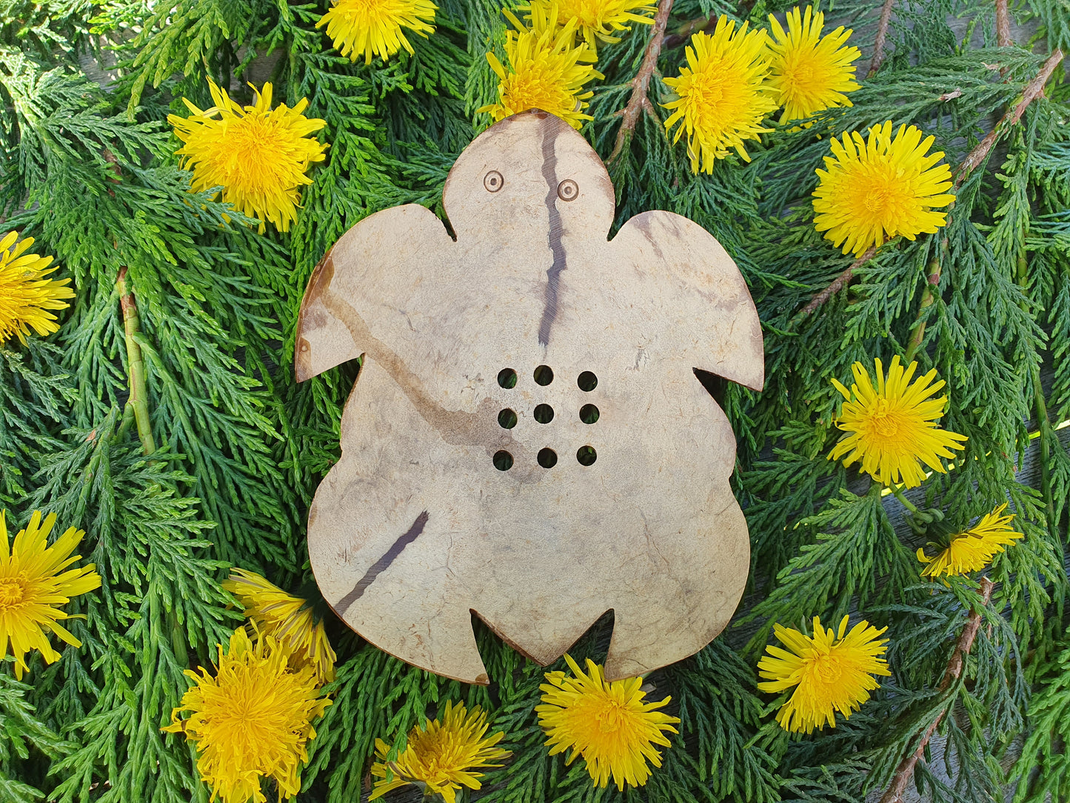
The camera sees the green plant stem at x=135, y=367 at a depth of 8.7 inches.
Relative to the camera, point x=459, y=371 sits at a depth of 7.9 inches.
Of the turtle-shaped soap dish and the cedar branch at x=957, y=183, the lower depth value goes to the turtle-shaped soap dish.
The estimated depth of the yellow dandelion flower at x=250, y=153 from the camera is 8.4 inches.
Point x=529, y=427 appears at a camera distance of 7.9 inches.
